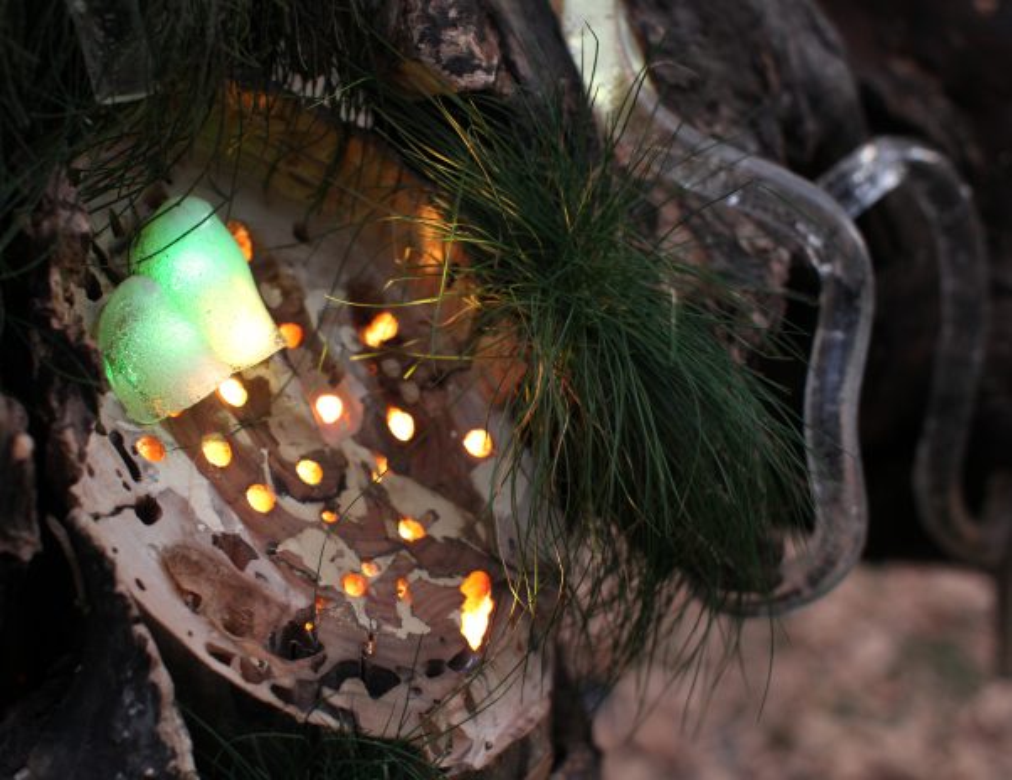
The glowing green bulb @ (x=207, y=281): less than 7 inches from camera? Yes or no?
no
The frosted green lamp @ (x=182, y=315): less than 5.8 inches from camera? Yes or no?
no
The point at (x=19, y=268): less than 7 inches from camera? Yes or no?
no
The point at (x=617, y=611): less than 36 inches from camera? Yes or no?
yes
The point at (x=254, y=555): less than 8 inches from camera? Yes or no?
no
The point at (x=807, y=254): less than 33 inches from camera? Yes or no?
yes
